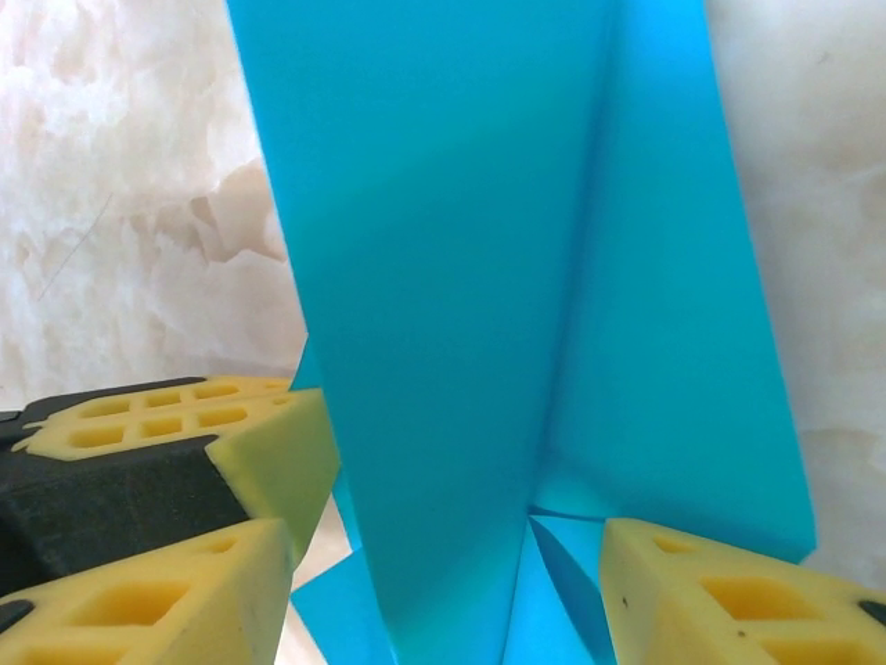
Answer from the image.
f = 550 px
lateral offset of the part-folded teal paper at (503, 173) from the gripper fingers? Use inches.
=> Right: 0.4 inches
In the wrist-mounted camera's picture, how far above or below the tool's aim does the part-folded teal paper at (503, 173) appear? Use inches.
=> Up: 2.2 inches
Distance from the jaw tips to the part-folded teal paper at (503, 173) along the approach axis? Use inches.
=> 1.2 inches
